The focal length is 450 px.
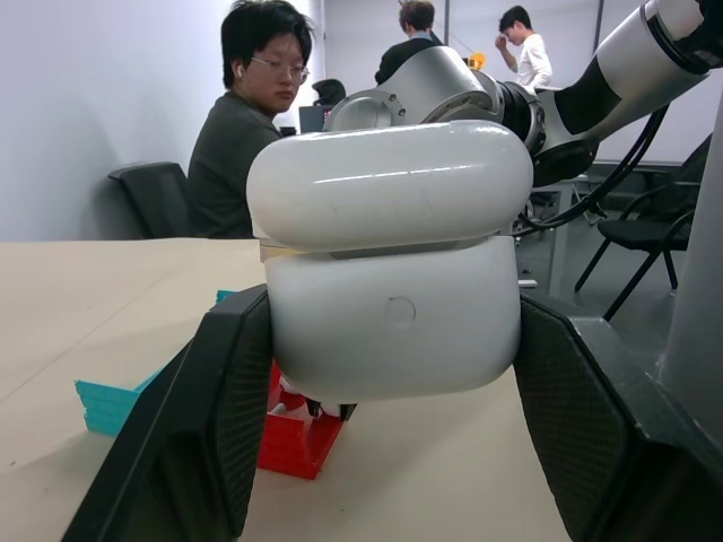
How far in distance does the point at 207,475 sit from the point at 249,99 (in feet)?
3.50

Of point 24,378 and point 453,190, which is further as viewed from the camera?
point 24,378

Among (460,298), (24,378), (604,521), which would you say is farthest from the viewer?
(24,378)

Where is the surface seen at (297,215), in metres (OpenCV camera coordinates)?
(-0.011, -0.011, 0.081)

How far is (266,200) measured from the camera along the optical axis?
8.2 centimetres

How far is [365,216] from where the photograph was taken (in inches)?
3.16

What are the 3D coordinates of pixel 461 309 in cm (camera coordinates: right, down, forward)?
(2.0, 0.7, 8.5)

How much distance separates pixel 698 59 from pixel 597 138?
77 millimetres

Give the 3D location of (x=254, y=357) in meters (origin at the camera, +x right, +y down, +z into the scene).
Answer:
(-0.019, 0.015, 0.079)

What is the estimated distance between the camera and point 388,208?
0.08 meters

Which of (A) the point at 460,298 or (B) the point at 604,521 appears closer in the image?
(B) the point at 604,521

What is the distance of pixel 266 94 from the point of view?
100.1cm

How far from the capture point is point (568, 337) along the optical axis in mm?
72

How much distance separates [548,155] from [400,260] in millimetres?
307

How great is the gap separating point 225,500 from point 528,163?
78 millimetres

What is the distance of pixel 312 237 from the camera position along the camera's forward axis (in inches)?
3.24

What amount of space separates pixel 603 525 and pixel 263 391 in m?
0.06

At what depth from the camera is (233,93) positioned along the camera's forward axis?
3.315 ft

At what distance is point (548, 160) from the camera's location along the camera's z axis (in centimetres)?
34.6

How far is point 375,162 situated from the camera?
8.1cm

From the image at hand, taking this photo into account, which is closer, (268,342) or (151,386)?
(151,386)

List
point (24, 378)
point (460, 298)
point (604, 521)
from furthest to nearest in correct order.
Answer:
point (24, 378), point (460, 298), point (604, 521)
